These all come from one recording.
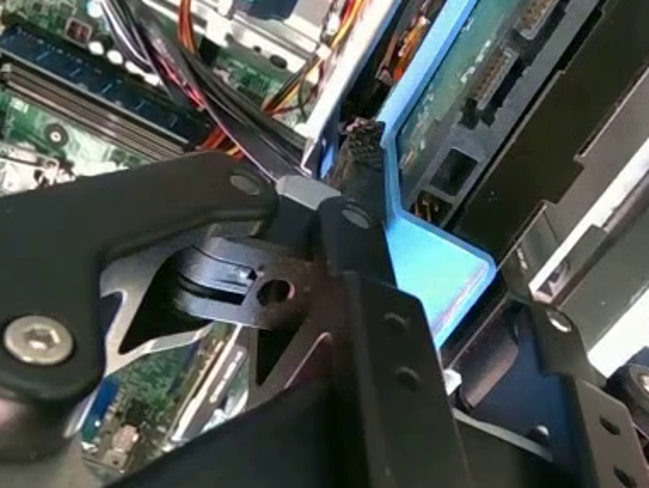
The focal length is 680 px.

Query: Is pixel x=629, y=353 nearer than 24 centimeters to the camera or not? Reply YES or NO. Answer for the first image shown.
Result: NO
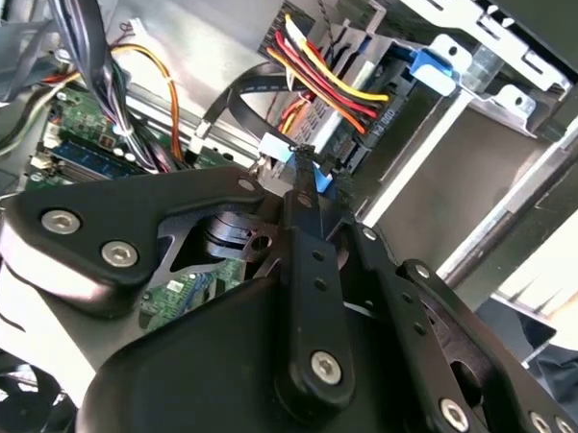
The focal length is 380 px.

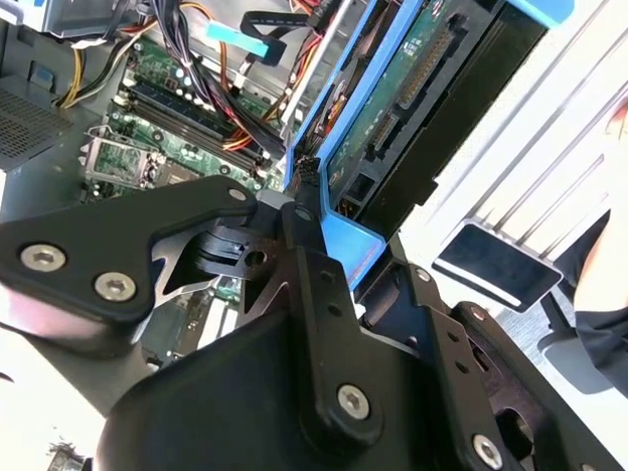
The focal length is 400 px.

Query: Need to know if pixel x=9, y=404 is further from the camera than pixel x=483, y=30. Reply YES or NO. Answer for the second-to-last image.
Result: YES
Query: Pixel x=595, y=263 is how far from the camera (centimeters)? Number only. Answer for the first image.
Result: 18.5
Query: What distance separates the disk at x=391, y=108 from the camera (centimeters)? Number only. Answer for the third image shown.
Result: 11.7
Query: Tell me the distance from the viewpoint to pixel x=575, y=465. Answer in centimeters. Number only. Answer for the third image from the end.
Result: 8.3
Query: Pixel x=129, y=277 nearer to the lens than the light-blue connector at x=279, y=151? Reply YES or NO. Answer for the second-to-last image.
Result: YES
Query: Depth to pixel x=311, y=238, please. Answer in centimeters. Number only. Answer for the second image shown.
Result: 9.8
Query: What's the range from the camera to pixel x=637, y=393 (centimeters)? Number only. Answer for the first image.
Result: 11.0
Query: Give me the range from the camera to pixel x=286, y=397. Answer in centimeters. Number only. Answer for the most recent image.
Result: 6.5
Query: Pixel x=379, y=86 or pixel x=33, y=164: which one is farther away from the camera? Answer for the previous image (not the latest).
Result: pixel x=33, y=164
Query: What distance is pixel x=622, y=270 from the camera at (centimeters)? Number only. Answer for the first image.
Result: 18.4
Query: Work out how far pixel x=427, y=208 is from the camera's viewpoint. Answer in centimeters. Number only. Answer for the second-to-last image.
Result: 24.2
